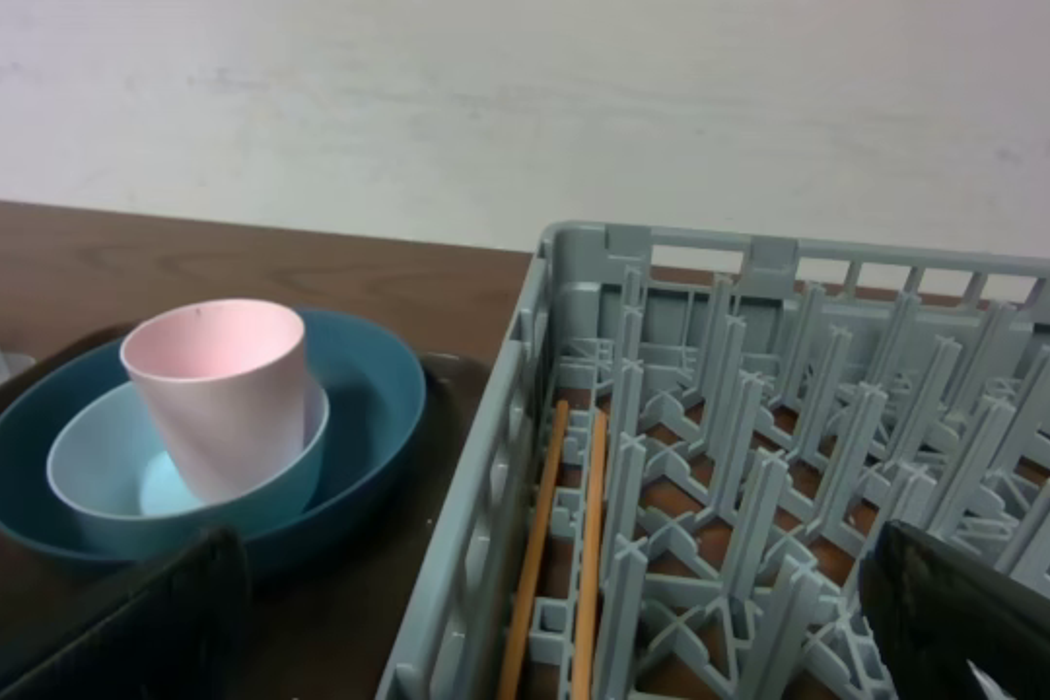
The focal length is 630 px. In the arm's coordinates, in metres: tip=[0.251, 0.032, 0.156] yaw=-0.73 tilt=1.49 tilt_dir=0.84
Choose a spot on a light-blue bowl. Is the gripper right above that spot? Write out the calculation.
Light-blue bowl: pixel (109, 489)
Spot straight below the gripper: below the picture
Gap right in the picture: about -0.208 m
Gap up in the picture: about 0.160 m
Picture right, in the arm's axes = (cos(yaw), sin(yaw)) = (cos(-0.73), sin(-0.73)) = (0.745, -0.667)
Picture up, in the arm's axes = (-sin(yaw), cos(yaw)) = (0.667, 0.745)
Move = gap right * picture right + gap up * picture up = -0.208 * (0.745, -0.667) + 0.160 * (0.667, 0.745) = (-0.048, 0.258) m
New position = tip + move = (0.251, 0.032) + (-0.048, 0.258) = (0.203, 0.290) m
Length of the move = sqrt((-0.048)^2 + 0.258^2) = 0.262 m
Lined up (within 0.02 m)? 0.262 >= 0.02, so no
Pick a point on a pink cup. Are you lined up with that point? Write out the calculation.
Pink cup: pixel (212, 358)
Spot straight below the gripper: below the picture
Gap right in the picture: about -0.167 m
Gap up in the picture: about 0.205 m
Picture right, in the arm's axes = (cos(yaw), sin(yaw)) = (cos(-0.73), sin(-0.73)) = (0.745, -0.667)
Picture up, in the arm's axes = (-sin(yaw), cos(yaw)) = (0.667, 0.745)
Move = gap right * picture right + gap up * picture up = -0.167 * (0.745, -0.667) + 0.205 * (0.667, 0.745) = (0.012, 0.264) m
New position = tip + move = (0.251, 0.032) + (0.012, 0.264) = (0.263, 0.296) m
Length of the move = sqrt(0.012^2 + 0.264^2) = 0.264 m
Lined up (within 0.02 m)? 0.264 >= 0.02, so no
